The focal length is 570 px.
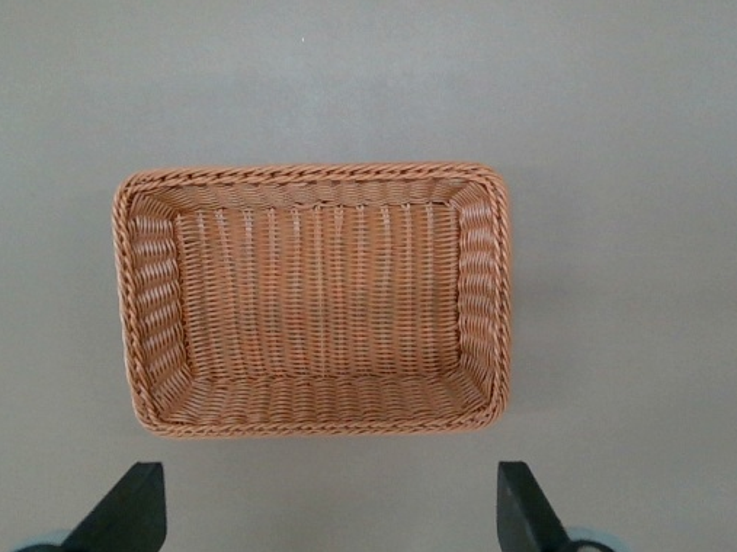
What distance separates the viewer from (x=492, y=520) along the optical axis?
0.590 metres

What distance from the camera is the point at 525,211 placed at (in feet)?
1.769

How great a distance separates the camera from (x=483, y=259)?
507 millimetres

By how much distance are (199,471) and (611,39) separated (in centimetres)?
58.0

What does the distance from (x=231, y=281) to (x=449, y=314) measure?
0.705 ft

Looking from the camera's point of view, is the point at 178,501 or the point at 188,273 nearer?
the point at 188,273

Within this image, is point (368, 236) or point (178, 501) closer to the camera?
point (368, 236)

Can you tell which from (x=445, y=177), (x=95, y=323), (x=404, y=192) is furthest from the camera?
(x=95, y=323)

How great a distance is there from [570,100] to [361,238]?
0.772 ft

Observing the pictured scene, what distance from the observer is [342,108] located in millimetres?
520

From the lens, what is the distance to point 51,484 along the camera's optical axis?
0.579 metres

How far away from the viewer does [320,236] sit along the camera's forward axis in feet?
1.767

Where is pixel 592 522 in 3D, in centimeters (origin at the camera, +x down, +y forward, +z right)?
(25.9, 59.5, 23.5)

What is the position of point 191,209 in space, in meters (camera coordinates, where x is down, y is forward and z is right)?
(-0.063, 0.530, -0.167)

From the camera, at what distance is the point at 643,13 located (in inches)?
20.04

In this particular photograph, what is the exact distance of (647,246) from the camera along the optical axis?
0.547 meters

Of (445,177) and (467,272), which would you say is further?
(467,272)

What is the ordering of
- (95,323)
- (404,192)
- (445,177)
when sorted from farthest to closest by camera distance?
(95,323)
(404,192)
(445,177)

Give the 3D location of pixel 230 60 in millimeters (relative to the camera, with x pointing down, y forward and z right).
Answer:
(-199, 511, -127)

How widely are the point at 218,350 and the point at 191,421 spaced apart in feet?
0.240

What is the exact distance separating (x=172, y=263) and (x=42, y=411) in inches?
8.16

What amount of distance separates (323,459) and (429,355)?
0.153 m

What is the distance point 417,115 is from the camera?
0.522m
